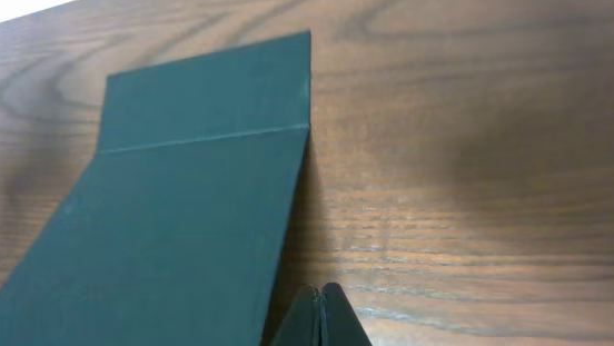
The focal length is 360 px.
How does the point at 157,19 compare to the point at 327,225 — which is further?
the point at 157,19

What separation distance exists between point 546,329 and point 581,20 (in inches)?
6.95

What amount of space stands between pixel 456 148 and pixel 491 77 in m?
0.049

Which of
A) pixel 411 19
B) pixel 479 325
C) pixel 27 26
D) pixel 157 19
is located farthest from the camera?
pixel 27 26

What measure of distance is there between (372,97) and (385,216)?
0.265ft

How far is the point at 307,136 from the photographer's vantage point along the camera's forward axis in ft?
0.817

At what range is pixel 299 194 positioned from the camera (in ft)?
0.801

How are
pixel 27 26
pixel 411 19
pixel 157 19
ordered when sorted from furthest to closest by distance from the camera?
1. pixel 27 26
2. pixel 157 19
3. pixel 411 19

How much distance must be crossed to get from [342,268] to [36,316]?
185 millimetres

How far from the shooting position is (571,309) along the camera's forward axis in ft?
0.580

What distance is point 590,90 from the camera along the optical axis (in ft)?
0.648

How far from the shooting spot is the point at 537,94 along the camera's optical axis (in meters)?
0.207

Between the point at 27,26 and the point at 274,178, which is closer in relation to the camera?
the point at 274,178

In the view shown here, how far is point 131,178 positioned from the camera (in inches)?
10.88

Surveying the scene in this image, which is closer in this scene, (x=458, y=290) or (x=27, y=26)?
(x=458, y=290)

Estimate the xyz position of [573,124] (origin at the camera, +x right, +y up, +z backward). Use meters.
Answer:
(0.149, 0.027, -0.197)

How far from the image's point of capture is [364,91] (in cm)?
24.6

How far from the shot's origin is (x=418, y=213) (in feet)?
0.704

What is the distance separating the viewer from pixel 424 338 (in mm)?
197

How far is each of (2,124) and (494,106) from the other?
462 millimetres

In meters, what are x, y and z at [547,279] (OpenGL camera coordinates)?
(0.126, -0.056, -0.183)

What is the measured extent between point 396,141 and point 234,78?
138 mm

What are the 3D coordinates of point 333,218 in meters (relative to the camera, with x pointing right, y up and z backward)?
(0.017, -0.029, -0.232)
